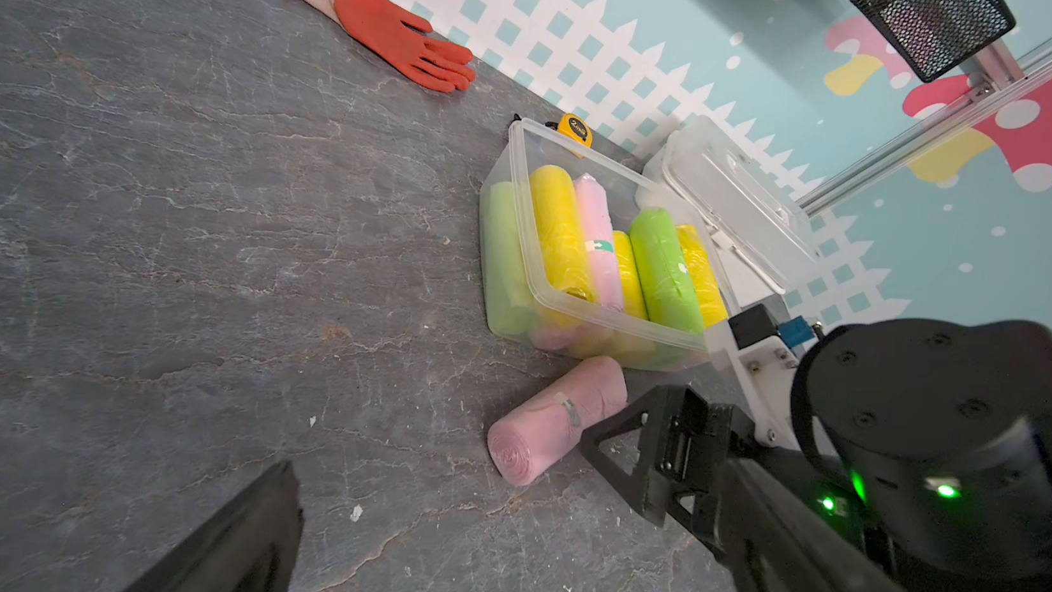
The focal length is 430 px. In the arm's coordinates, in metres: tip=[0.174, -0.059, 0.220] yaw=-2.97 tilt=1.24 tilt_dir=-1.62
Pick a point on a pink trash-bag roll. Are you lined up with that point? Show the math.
Pink trash-bag roll: pixel (530, 439)
Spot straight below the gripper: (298, 578)
Error right in the picture ≈ 0.124 m
Error up in the picture ≈ 0.075 m
Picture right, in the arm's axes = (cos(yaw), sin(yaw)) = (cos(-2.97), sin(-2.97)) = (-0.985, -0.171)
Picture up, in the arm's axes = (-sin(yaw), cos(yaw)) = (0.171, -0.985)
Move = error right × picture right + error up × picture up = 0.124 × (-0.985, -0.171) + 0.075 × (0.171, -0.985) = (-0.109, -0.095) m
Goal = tip + move = (0.174, -0.059) + (-0.109, -0.095) = (0.065, -0.154) m
Distance to move = √((-0.109)² + (-0.095)²) = 0.145 m
Lined up (within 0.02 m)? 0.145 ≥ 0.02, so no
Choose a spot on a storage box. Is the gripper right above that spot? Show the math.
Storage box: pixel (534, 314)
Spot straight below the gripper: (298, 578)
Error right in the picture ≈ 0.120 m
Error up in the picture ≈ 0.161 m
Picture right, in the arm's axes = (cos(yaw), sin(yaw)) = (cos(-2.97), sin(-2.97)) = (-0.985, -0.171)
Picture up, in the arm's axes = (-sin(yaw), cos(yaw)) = (0.171, -0.985)
Move = error right × picture right + error up × picture up = 0.120 × (-0.985, -0.171) + 0.161 × (0.171, -0.985) = (-0.091, -0.179) m
Goal = tip + move = (0.174, -0.059) + (-0.091, -0.179) = (0.083, -0.238) m
Distance to move = √((-0.091)² + (-0.179)²) = 0.201 m
Lined up (within 0.02 m)? 0.201 ≥ 0.02, so no
